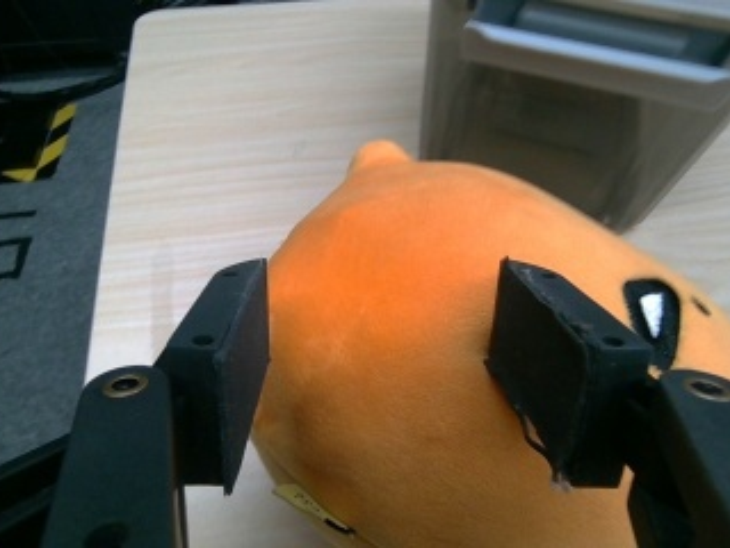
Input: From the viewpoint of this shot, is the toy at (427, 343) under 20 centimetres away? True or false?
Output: true
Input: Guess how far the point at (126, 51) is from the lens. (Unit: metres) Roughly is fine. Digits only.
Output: 1.49
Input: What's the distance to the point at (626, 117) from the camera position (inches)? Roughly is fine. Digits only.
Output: 9
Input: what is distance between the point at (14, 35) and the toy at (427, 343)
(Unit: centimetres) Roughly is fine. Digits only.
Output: 173
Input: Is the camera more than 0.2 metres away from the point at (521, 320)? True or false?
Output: false
